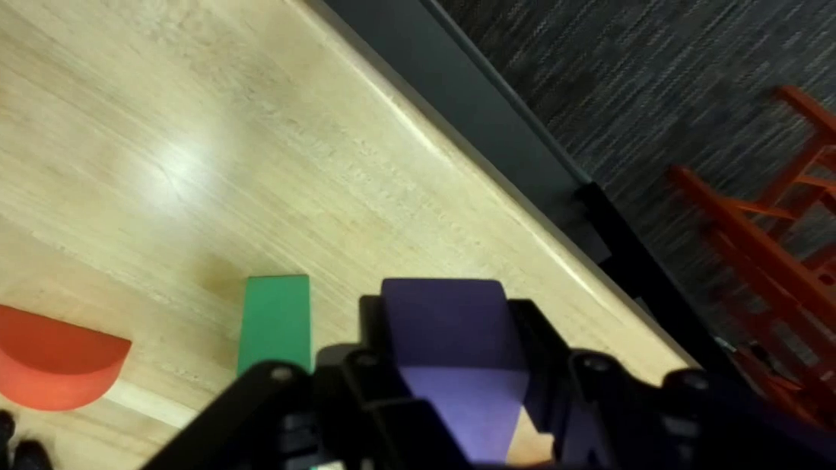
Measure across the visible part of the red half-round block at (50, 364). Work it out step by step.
Physical span ≈ 5.3 cm
Edges: (38, 410), (63, 321)
Apparent span = √((63 − 38)² + (410 − 321)²) = 92 px
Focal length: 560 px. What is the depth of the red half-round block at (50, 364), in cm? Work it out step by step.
Distance from the camera = focal length × physical span / apparent span = 560 × 5.3 / 92 = 32.3 cm
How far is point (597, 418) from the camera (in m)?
0.10
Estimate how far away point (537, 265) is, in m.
0.33
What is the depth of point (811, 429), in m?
0.10
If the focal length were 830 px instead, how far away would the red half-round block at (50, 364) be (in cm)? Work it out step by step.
Distance from the camera = focal length × physical span / apparent span = 830 × 5.3 / 92 = 47.8 cm
